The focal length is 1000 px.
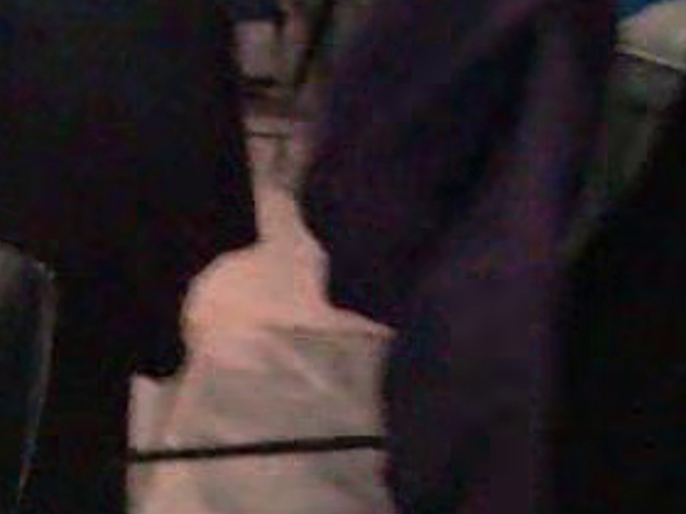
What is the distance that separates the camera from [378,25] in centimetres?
41.9

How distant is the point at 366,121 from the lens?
434 millimetres

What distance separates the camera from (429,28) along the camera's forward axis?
0.408 meters

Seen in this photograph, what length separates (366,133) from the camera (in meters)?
0.435

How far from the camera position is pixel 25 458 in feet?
0.293

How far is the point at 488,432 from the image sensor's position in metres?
0.409
